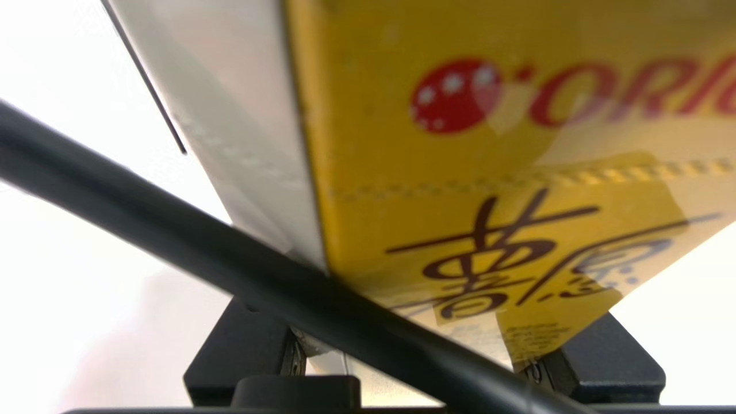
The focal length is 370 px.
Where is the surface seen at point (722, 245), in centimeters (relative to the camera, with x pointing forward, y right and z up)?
(27.4, 26.5, -2.7)

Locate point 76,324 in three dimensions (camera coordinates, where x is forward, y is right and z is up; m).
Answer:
(0.232, -0.184, -0.073)

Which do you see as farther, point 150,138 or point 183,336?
point 150,138

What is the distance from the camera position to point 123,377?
0.703ft

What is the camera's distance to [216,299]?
244 millimetres

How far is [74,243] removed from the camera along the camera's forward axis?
26.6 centimetres

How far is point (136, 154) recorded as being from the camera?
296 millimetres

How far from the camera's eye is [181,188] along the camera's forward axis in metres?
0.30

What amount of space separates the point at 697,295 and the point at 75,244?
43.8 centimetres

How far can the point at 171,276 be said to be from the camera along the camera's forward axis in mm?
252

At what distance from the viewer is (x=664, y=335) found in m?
0.23

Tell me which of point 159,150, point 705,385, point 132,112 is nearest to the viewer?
point 705,385

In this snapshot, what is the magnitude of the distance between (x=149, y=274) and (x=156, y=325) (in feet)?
0.13

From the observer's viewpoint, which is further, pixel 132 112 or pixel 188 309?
pixel 132 112

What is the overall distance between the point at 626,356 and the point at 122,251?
29.5cm

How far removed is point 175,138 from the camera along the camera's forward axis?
0.30 m
